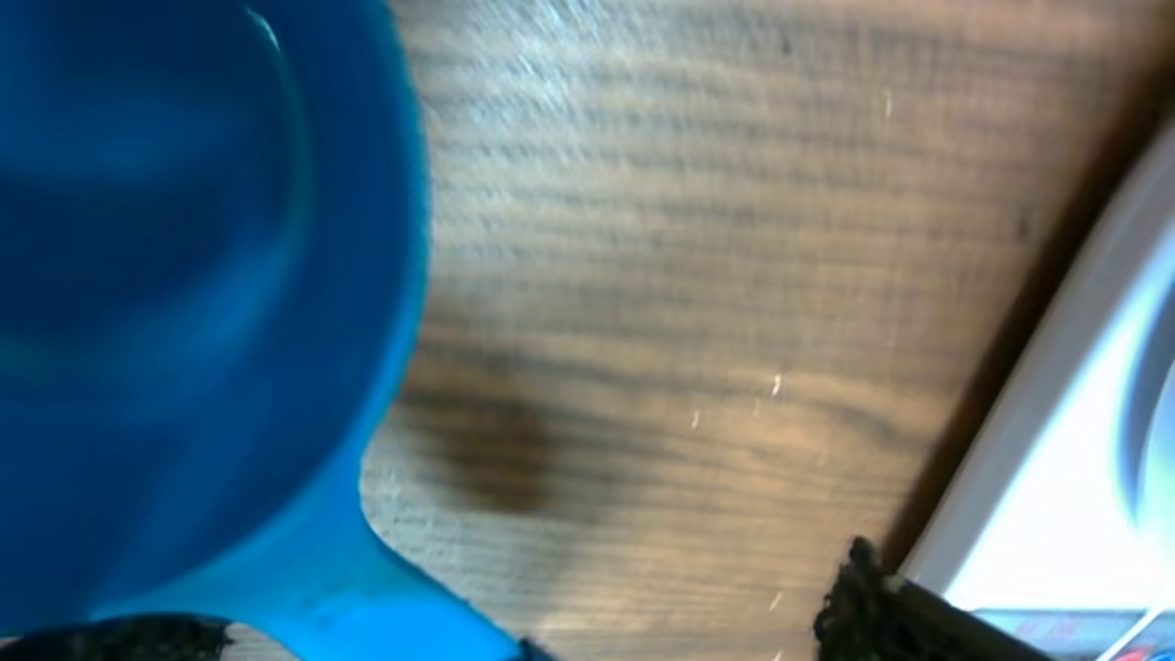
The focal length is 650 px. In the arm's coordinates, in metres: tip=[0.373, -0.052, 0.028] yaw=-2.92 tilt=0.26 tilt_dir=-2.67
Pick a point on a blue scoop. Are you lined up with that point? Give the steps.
Blue scoop: at (160, 156)
Where the gripper would land: (486, 463)
Error right in the image: about -0.046 m
Error up in the image: about 0.059 m
Image right, in the arm's axes = (cos(yaw), sin(yaw)) = (cos(-2.92), sin(-2.92)) = (-0.976, -0.220)
Image up, in the arm's axes = (-sin(yaw), cos(yaw)) = (0.220, -0.976)
Move = error right * image right + error up * image up = -0.046 * (-0.976, -0.220) + 0.059 * (0.220, -0.976) = (0.058, -0.047) m
New position = tip + move = (0.373, -0.052) + (0.058, -0.047) = (0.431, -0.099) m
Distance to move = sqrt(0.058^2 + (-0.047)^2) = 0.075 m
Lined up (within 0.02 m)? 0.075 >= 0.02, so no
